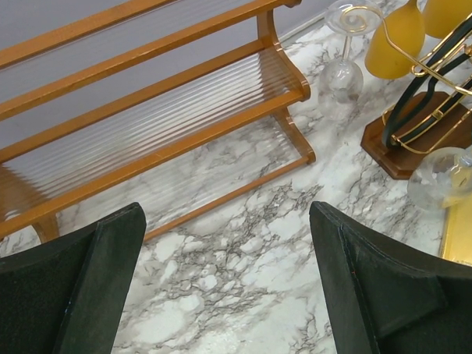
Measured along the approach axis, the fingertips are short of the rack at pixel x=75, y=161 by 224 millimetres.
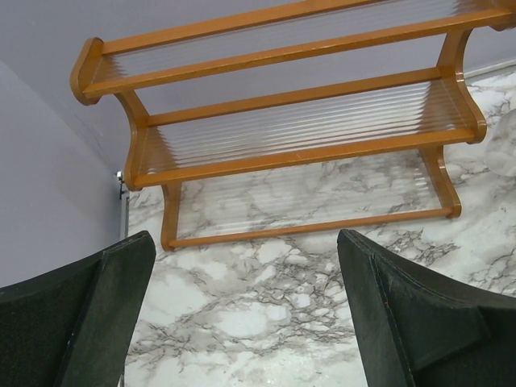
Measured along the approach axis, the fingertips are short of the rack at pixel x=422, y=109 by 306 millimetres.
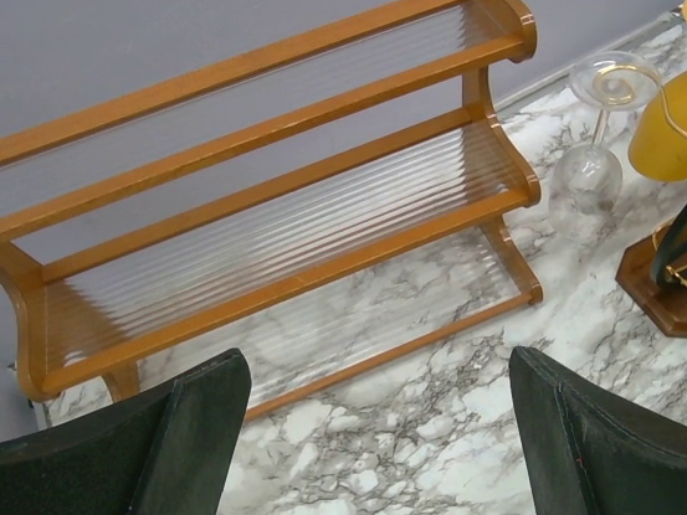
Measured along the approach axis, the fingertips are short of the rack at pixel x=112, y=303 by 221 millimetres.
